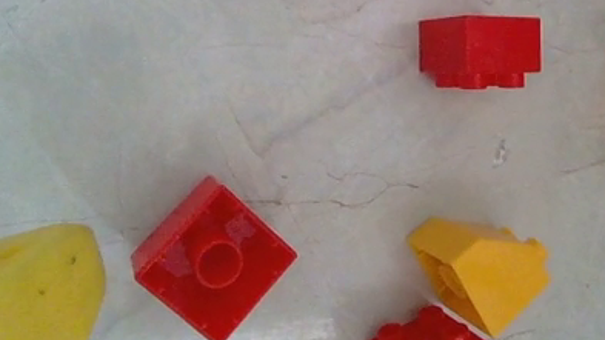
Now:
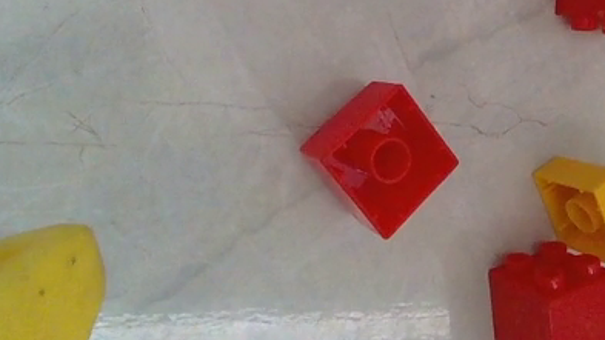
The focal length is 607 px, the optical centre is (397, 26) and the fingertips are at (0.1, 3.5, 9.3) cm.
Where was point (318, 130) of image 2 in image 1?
[152, 233]
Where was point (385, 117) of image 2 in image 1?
[209, 221]
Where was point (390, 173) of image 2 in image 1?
[219, 277]
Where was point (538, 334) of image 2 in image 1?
out of view
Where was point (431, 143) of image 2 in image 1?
[264, 241]
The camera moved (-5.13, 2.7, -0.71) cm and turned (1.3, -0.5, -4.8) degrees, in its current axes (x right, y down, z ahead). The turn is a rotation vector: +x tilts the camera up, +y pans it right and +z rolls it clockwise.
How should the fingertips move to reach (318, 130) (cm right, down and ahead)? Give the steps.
Same point in image 1: (152, 233)
Lens distortion: small
Corrected for the turn = (152, 233) rotated by (-1.3, 0.5, 4.8) degrees = (139, 227)
Disparity in x = 139 - 318 = -179 px
Pixels from centre = 139 - 397 = -258 px
Depth = (focal length · move right - pixels from centre · move ahead) / disparity = (607 · (-5.13) - (-258) · (-0.71)) / (-179) = (-3113.91 - 183.18) / (-179) = -3297.09 / (-179) = 18.4 cm
Right of the camera = (x - centre x) · depth / focal length = (318 - 397) · 18.4 / 607 = -2.4 cm
Down from the camera = (y - centre y) · depth / focal length = (130 - 26) · 18.4 / 607 = 3.2 cm
From the fingertips = (right, down, depth) - fingertips = (-2.4, 3.2, 18.4) - (0.1, 3.5, 9.3) = (-2.5, -0.3, 9.1) cm
Between the fingers? no
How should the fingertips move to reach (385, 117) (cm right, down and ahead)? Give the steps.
Same point in image 1: (209, 221)
Lens distortion: small
Corrected for the turn = (209, 221) rotated by (-1.3, 0.5, 4.8) degrees = (197, 219)
Disparity in x = 197 - 385 = -188 px
Pixels from centre = 197 - 397 = -200 px
Depth = (focal length · move right - pixels from centre · move ahead) / disparity = (607 · (-5.13) - (-200) · (-0.71)) / (-188) = (-3113.91 - 142) / (-188) = -3255.91 / (-188) = 17.3 cm
Right of the camera = (x - centre x) · depth / focal length = (385 - 397) · 17.3 / 607 = -0.3 cm
Down from the camera = (y - centre y) · depth / focal length = (117 - 26) · 17.3 / 607 = 2.6 cm
From the fingertips = (right, down, depth) - fingertips = (-0.3, 2.6, 17.3) - (0.1, 3.5, 9.3) = (-0.4, -0.9, 8.0) cm
Between the fingers? no
